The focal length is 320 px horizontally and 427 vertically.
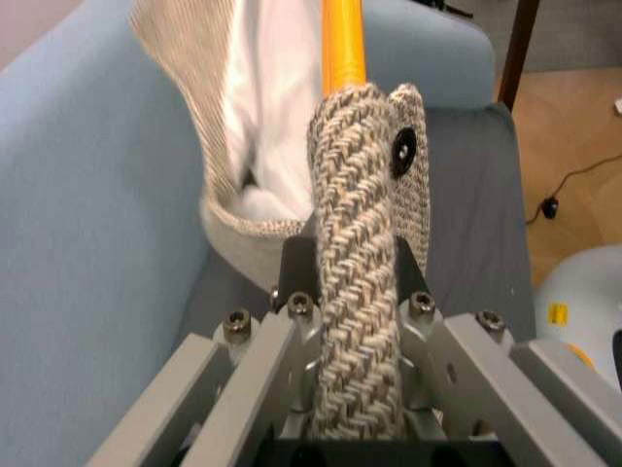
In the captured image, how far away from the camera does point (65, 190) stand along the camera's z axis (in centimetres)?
43.9

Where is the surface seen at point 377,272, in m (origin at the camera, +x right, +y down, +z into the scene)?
(0.022, 0.009, 0.100)

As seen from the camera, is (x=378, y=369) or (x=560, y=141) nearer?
(x=378, y=369)

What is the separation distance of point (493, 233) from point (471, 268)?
0.238 feet

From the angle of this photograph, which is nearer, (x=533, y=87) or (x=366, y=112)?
(x=366, y=112)

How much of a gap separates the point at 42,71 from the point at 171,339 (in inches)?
14.98

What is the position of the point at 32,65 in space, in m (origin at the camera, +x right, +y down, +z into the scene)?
(-0.397, -0.184, 0.451)

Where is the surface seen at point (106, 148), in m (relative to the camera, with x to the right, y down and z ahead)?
(-0.315, -0.102, 0.488)

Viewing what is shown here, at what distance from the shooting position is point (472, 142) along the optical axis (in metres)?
0.630

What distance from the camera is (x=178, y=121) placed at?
61.2 cm

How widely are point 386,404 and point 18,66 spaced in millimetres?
604

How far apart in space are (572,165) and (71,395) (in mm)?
1455

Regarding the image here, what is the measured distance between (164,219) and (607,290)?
0.853 meters

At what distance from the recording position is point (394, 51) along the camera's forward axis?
634 mm

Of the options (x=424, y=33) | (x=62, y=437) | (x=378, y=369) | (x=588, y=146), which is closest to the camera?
(x=378, y=369)

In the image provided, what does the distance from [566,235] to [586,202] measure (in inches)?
5.50

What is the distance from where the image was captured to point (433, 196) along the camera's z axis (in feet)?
1.883

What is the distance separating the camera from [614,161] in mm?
1062

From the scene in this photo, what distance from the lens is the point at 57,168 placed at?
1.413ft

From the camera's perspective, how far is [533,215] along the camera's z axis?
39.66 inches

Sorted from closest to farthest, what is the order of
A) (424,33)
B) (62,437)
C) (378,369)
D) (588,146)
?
(378,369), (62,437), (424,33), (588,146)

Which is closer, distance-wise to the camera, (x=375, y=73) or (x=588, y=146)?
(x=375, y=73)

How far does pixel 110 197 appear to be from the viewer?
496mm
